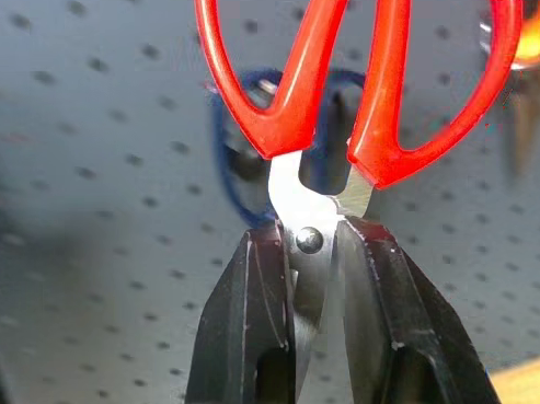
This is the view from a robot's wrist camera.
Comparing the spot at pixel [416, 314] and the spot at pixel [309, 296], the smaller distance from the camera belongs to the spot at pixel [416, 314].
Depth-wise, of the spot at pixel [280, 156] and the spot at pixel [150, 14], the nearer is the spot at pixel [280, 156].
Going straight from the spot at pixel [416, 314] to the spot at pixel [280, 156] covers 4.5 cm.
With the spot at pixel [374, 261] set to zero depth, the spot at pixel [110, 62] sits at 11.8 cm.
